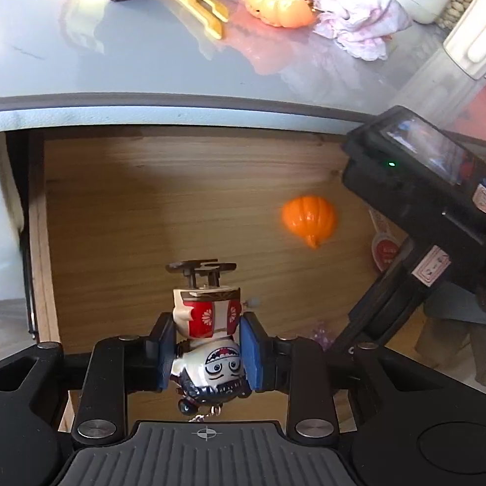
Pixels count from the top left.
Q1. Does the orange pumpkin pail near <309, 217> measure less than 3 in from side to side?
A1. Yep.

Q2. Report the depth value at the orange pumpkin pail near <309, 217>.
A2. 13.8 in.

